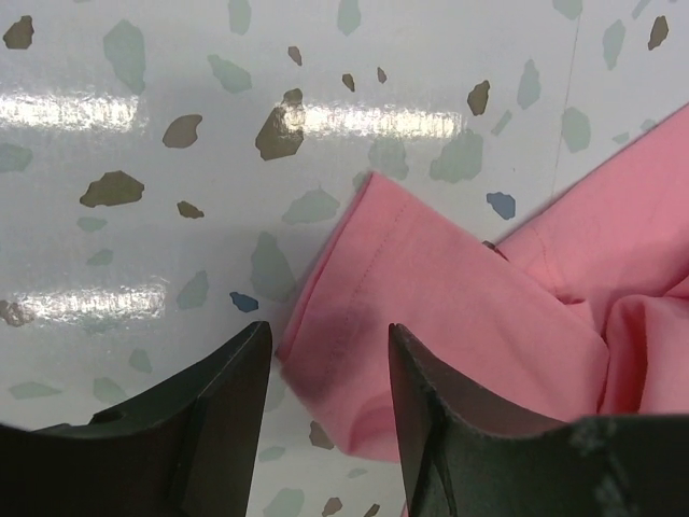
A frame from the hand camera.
[request] Along the viewing direction, how far away is the pink cloth at (571, 327)?
[reply] Roughly 194 mm
[request] So is the pink cloth at (571, 327) left of the fingers, or right of them?
[reply] Right
